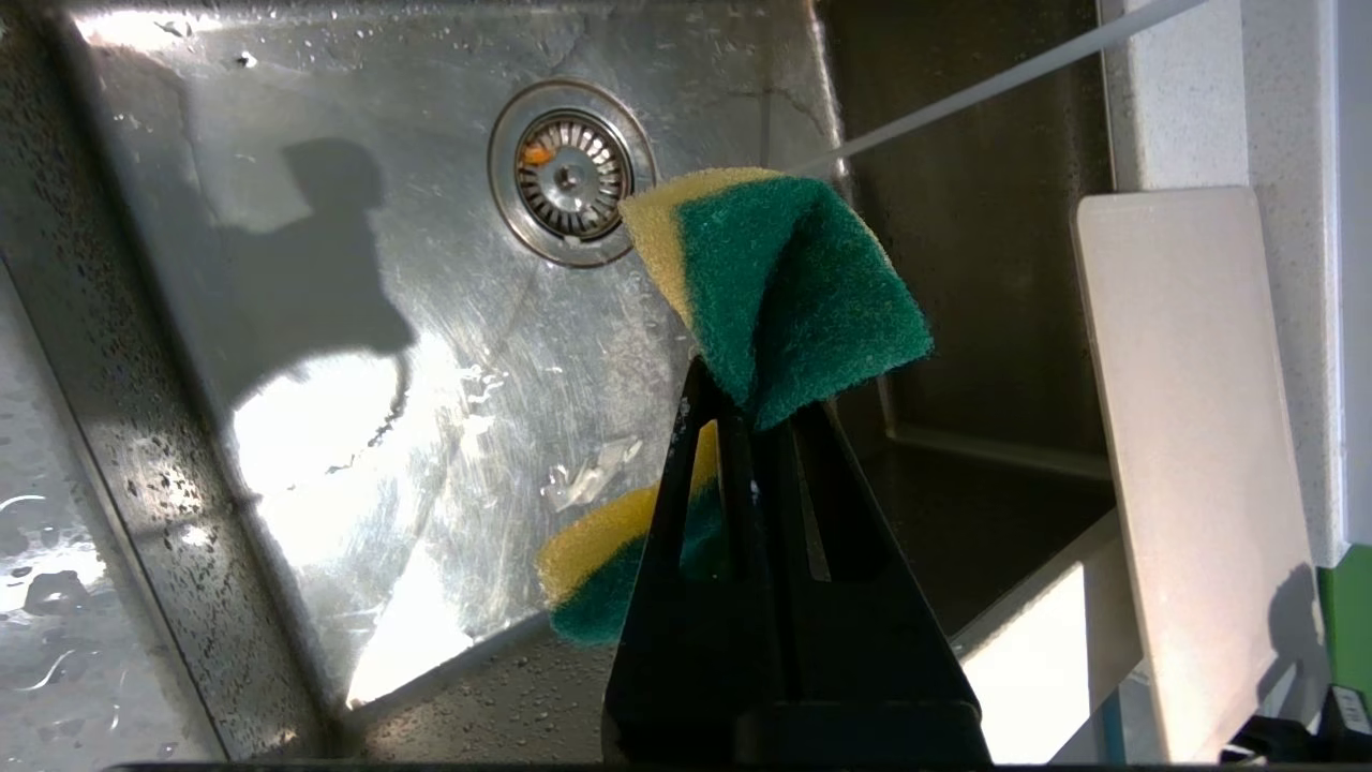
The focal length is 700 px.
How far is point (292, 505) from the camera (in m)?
0.367
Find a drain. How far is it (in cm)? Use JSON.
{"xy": [569, 146], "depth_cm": 45.7}
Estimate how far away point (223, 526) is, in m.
0.308
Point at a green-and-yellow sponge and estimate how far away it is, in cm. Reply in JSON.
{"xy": [764, 258], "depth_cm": 11.7}
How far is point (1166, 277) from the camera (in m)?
0.360
